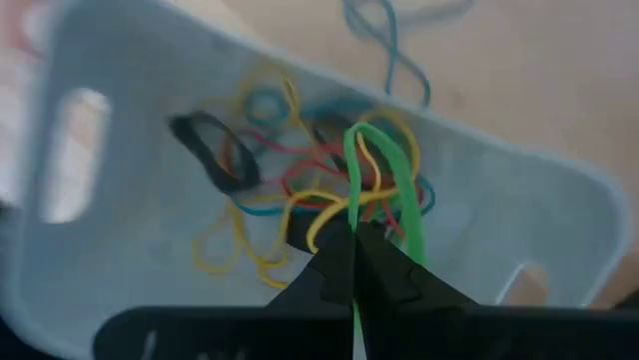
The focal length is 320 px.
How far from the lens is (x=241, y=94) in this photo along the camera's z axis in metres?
0.177

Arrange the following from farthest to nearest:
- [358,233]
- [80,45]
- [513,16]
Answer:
[80,45], [513,16], [358,233]

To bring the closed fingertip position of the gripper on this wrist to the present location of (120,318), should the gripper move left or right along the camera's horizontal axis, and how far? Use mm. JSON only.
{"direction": "left", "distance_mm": 32}

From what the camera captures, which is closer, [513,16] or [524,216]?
[513,16]

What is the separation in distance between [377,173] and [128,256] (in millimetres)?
163

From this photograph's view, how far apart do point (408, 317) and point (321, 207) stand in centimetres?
12.7

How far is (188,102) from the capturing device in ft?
0.593

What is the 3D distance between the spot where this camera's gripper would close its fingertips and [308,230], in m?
0.075

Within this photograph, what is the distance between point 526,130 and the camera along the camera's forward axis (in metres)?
0.169

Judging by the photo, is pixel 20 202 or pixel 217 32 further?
pixel 20 202

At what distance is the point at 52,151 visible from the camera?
0.198 m

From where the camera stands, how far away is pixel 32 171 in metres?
0.204

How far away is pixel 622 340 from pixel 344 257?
0.159ft

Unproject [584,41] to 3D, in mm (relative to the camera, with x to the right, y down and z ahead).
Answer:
(129, -66, 156)

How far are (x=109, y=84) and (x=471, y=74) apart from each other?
0.649 ft

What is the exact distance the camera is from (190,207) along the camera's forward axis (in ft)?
0.647

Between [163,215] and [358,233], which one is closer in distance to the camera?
[358,233]

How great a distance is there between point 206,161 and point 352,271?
5.62 inches

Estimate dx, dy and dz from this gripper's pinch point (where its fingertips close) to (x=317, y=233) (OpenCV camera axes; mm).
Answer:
(-11, 11, 65)

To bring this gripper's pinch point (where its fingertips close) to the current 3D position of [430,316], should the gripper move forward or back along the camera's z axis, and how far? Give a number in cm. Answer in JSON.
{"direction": "back", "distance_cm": 6.3}

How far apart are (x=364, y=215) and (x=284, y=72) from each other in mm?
86

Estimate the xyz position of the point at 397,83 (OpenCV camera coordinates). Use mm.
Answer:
(41, -49, 169)

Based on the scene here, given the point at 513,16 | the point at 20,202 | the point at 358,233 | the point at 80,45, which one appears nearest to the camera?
the point at 358,233

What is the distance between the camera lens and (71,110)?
0.622ft

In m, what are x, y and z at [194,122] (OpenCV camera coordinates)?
(-0.070, -0.032, 0.183)

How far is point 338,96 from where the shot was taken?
173 mm

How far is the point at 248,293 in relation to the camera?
203mm
